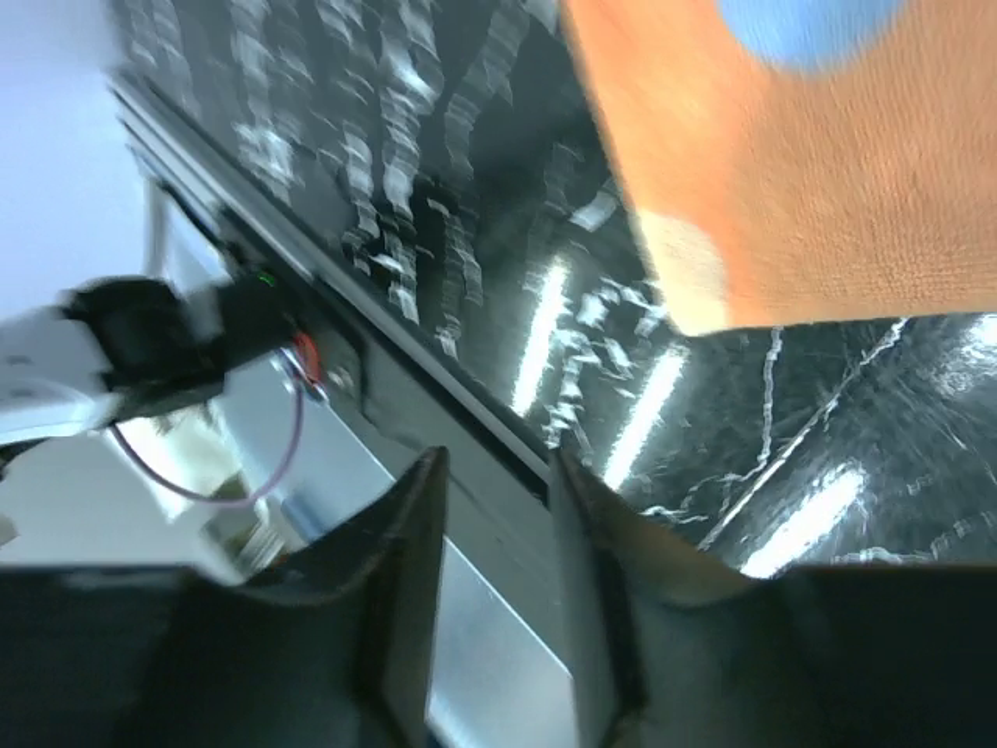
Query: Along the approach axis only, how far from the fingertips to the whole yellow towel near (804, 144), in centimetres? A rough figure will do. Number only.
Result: 5
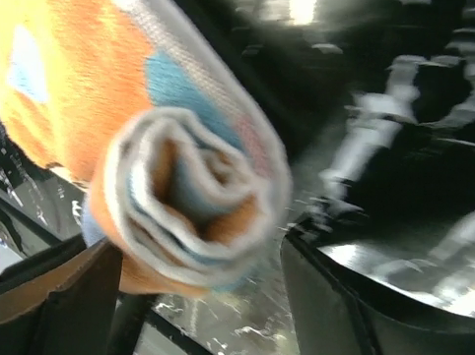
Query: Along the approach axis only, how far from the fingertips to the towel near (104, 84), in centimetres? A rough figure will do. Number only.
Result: 3
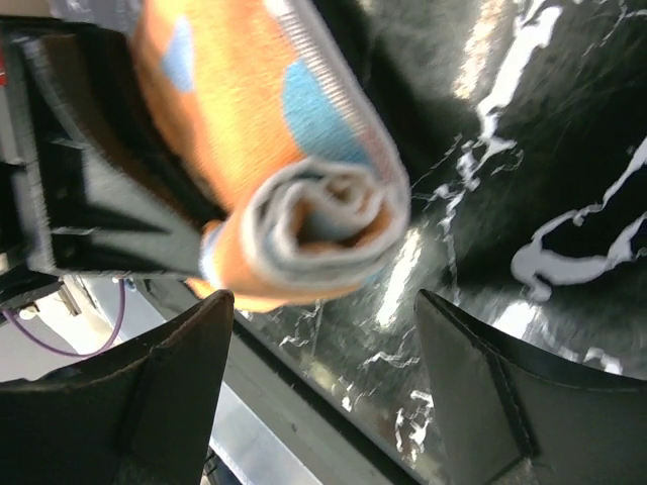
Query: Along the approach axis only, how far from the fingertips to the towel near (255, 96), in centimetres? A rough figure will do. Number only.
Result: 5
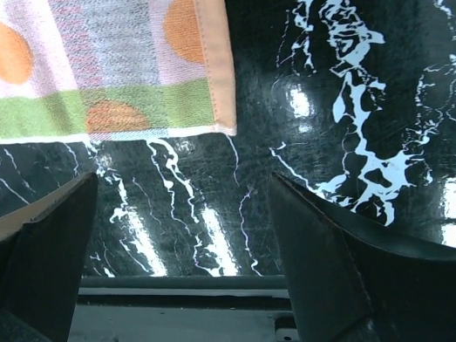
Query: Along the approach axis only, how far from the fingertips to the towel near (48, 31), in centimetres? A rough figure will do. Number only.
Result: 10
